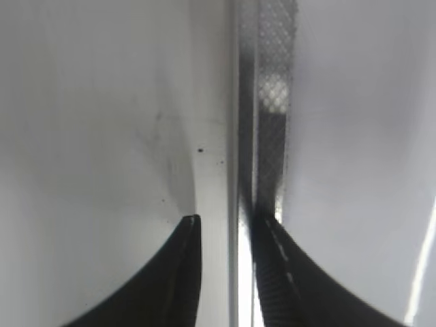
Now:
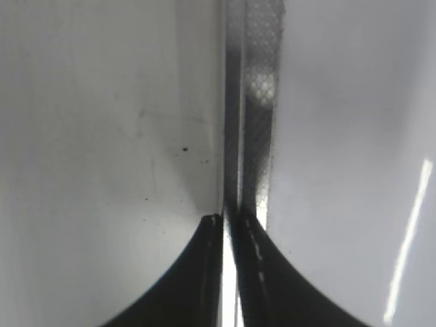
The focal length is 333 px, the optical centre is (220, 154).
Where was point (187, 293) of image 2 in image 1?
on the gripper
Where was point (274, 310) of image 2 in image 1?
on the gripper
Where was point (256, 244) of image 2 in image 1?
on the gripper
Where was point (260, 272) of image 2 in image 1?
on the gripper
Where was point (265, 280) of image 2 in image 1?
on the gripper
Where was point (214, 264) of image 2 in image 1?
on the gripper
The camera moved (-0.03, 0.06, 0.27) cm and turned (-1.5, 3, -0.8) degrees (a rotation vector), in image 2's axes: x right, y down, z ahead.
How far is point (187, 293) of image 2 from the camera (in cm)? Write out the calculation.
Match in image 1: it moves with the camera, so can't triangulate
Estimated depth ≈ 7.2 cm
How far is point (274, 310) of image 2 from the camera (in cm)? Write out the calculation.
Match in image 1: it moves with the camera, so can't triangulate
Estimated depth ≈ 6.5 cm
